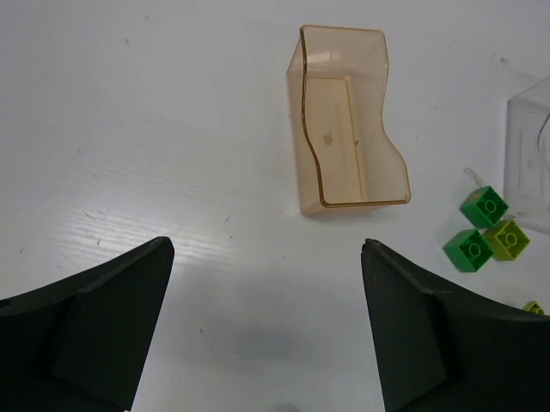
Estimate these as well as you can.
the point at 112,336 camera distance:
9.9 centimetres
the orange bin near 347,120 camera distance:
35.0 centimetres
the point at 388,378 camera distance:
10.9 centimetres
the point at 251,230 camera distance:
30.8 centimetres
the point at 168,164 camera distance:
30.3 centimetres
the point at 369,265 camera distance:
13.3 centimetres
